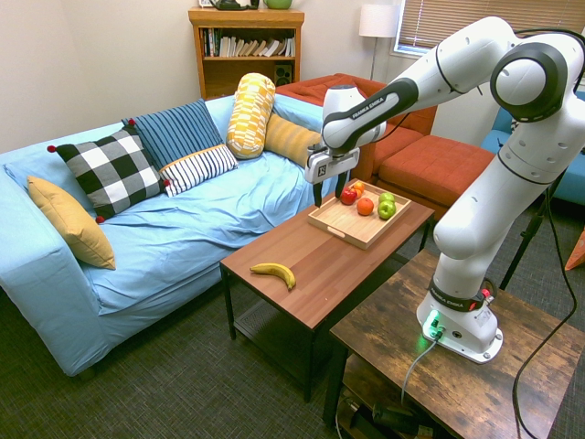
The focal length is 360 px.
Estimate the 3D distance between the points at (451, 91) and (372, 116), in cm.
15.9
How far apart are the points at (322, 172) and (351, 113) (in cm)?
23.8
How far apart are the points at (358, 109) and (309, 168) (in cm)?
24.7
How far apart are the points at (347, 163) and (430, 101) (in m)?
0.372
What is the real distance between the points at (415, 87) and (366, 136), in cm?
18.1
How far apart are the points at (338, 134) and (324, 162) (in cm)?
16.9
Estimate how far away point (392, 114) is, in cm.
76.3
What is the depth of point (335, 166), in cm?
105.5
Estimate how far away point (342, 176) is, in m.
1.110
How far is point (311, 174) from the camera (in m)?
1.002
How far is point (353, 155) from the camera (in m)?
1.090
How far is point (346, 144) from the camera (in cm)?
84.8
